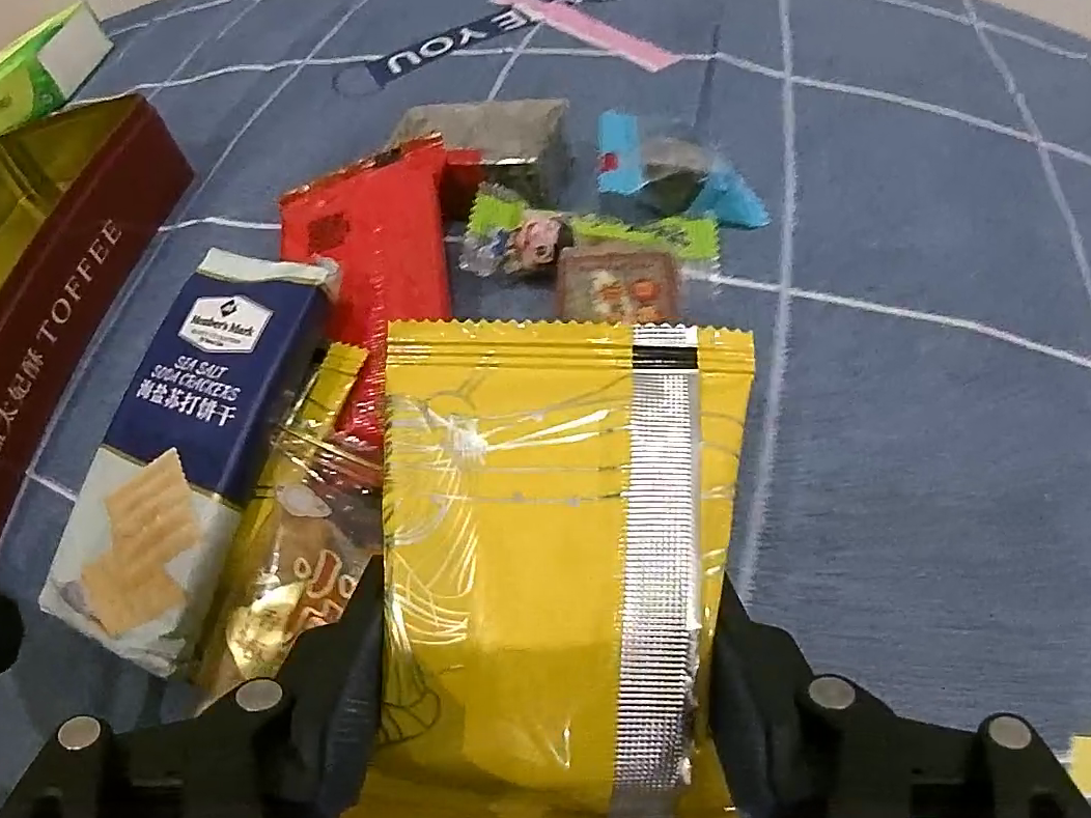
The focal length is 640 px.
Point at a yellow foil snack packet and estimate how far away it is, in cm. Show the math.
Location: (560, 468)
Opposite edges: (387, 575), (719, 588)
Apparent size = sqrt((719 - 387)^2 + (588 - 575)^2) = 332 px
Actual size ≈ 5.6 cm
Distance from the camera = focal length * actual size / apparent size = 640 * 5.6 / 332 = 10.8 cm
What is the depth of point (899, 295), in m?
0.179
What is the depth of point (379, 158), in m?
0.196
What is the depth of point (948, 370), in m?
0.164
